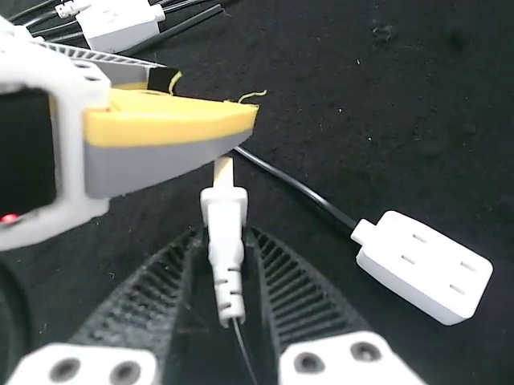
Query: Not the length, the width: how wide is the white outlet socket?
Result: approximately 0.033 m
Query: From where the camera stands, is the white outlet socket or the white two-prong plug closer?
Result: the white two-prong plug
